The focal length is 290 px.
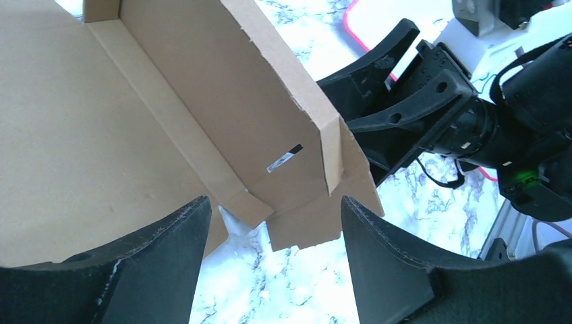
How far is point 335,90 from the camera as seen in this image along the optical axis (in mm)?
254

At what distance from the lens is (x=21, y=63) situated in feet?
0.691

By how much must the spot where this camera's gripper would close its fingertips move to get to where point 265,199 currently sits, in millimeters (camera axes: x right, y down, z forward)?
(-13, 11, 110)

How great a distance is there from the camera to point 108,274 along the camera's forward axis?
63 mm

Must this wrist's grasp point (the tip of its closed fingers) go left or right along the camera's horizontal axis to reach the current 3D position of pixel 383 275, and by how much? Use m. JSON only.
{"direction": "right", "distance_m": 0.034}

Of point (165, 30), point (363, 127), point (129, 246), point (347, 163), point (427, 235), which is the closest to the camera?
point (129, 246)

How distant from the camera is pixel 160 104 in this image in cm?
25.9

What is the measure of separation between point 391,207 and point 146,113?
1.025ft

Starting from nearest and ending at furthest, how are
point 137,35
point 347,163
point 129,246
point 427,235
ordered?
point 129,246 → point 347,163 → point 137,35 → point 427,235

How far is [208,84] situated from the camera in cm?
23.2

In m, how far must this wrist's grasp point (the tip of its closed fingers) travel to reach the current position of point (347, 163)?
0.057

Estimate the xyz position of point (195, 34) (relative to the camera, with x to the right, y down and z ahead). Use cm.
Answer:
(-6.9, -9.6, 21.3)

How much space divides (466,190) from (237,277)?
0.469m

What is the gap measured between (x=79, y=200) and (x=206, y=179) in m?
0.093

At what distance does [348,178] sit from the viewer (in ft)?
0.612

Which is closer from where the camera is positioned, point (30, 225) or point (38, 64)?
point (30, 225)

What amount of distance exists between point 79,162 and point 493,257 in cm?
58.3

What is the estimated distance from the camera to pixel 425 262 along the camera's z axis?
0.066 m

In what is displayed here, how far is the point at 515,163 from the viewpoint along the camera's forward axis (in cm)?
26.0

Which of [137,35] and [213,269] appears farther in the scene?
[137,35]

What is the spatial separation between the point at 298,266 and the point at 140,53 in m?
0.247

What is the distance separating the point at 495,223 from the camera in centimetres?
54.9

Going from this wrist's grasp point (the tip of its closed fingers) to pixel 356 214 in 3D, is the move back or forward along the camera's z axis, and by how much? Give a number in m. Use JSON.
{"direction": "back", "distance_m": 0.034}

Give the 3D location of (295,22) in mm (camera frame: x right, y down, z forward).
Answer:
(10, -208, 423)

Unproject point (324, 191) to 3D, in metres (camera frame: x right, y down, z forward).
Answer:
(0.025, 0.018, 0.208)

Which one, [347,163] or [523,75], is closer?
[347,163]

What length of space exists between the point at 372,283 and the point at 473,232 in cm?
49.5
